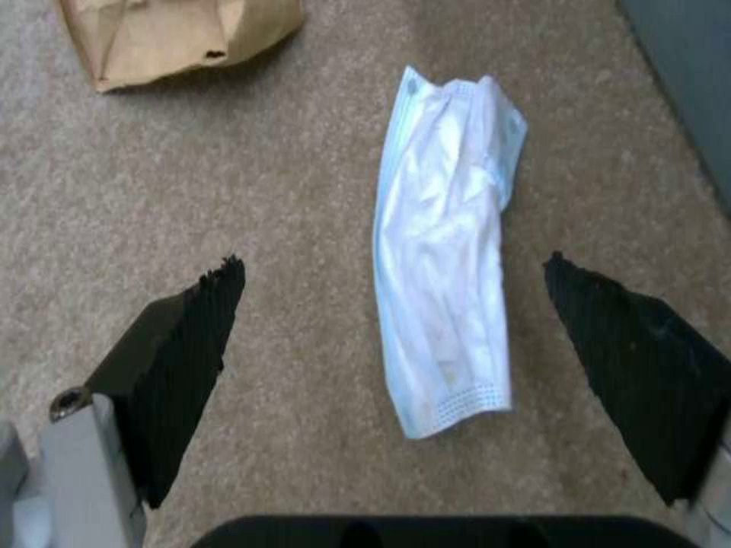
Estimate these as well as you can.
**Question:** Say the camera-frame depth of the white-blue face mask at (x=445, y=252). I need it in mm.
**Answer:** about 177 mm

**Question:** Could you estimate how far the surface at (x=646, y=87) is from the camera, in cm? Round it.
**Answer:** about 22 cm

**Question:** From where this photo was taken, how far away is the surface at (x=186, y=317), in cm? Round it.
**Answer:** about 9 cm

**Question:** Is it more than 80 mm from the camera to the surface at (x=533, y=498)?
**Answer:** yes

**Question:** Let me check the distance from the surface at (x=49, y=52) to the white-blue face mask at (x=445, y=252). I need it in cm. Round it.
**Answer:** about 30 cm

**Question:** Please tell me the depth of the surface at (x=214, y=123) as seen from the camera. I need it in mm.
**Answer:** about 238 mm

